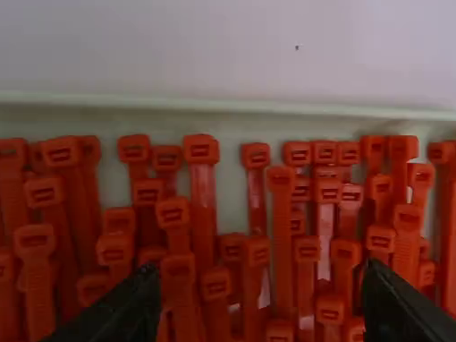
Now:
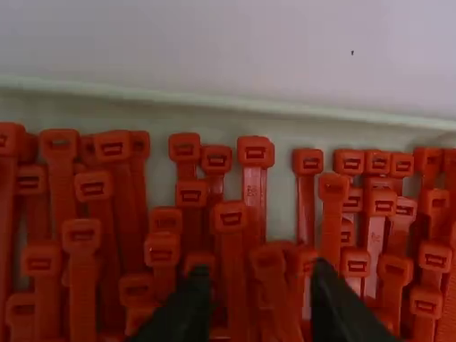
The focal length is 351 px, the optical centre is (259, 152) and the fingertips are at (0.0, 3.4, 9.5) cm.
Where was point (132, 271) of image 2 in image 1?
[90, 272]
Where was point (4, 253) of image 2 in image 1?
out of view
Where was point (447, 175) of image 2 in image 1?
[391, 160]
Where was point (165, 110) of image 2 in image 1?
[113, 114]
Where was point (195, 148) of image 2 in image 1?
[144, 149]
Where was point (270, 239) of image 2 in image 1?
[222, 232]
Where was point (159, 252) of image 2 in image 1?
[111, 251]
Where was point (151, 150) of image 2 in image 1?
[102, 154]
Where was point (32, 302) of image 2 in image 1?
out of view
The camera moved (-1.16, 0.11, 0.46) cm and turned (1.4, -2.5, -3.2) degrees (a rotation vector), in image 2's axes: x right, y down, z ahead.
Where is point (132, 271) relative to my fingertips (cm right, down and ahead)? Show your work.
Same point in image 1: (90, 272)
Lens distortion: small
Corrected for the turn = (90, 272) rotated by (-1.4, 2.5, 3.2) degrees = (101, 270)
Shift in x = 101 - 132 = -31 px
Pixels from centre = 101 - 259 = -158 px
Depth = (focal length · move right - pixels from centre · move ahead) / shift = (351 · (-1.16) - (-158) · 0.46) / (-31) = (-407.16 - (-72.68)) / (-31) = -334.48 / (-31) = 10.8 cm
Right of the camera = (x - centre x) · depth / focal length = (132 - 259) · 10.8 / 351 = -3.9 cm
Down from the camera = (y - centre y) · depth / focal length = (271 - 152) · 10.8 / 351 = 3.7 cm
From the fingertips = (right, down, depth) - fingertips = (-3.9, 3.7, 10.8) - (0.0, 3.4, 9.5) = (-3.9, 0.3, 1.3) cm
Is that point where the fingertips would close? maybe
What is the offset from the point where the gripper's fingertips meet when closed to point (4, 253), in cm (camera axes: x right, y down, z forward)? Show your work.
Same point in image 1: out of view, so can't triangulate
Depth ≈ 9.2 cm
Right of the camera = (x - centre x) · depth / focal length = (4 - 259) · 9.2 / 351 = -6.7 cm
Down from the camera = (y - centre y) · depth / focal length = (253 - 152) · 9.2 / 351 = 2.6 cm
From the fingertips = (right, down, depth) - fingertips = (-6.7, 2.6, 9.2) - (0.0, 3.4, 9.5) = (-6.7, -0.8, -0.3) cm
Is that point where the fingertips would close? no
